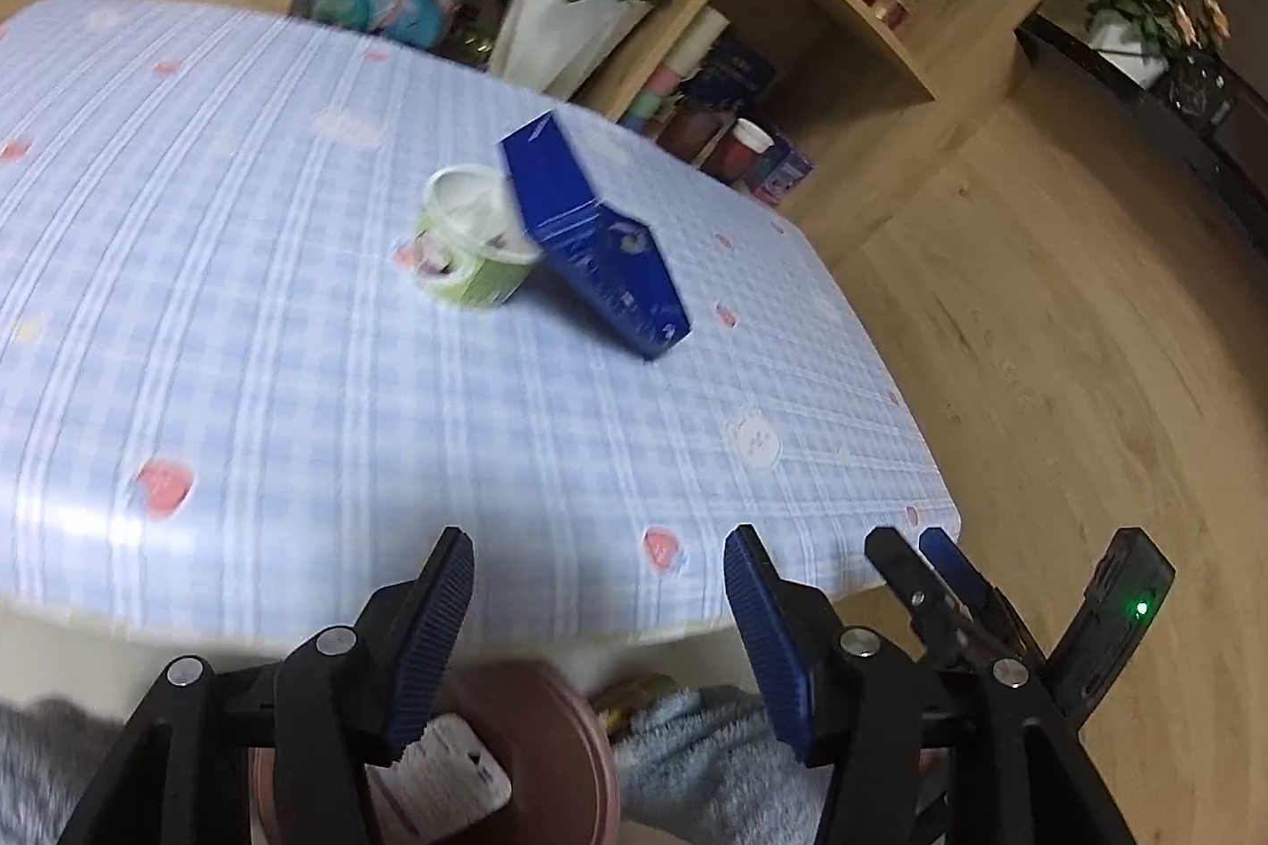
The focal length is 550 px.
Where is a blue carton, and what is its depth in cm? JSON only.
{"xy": [546, 182], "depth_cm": 29.8}
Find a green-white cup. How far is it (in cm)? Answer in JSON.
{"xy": [473, 254], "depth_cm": 28.5}
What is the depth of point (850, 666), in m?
0.069
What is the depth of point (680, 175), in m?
0.676
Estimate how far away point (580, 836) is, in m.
0.321
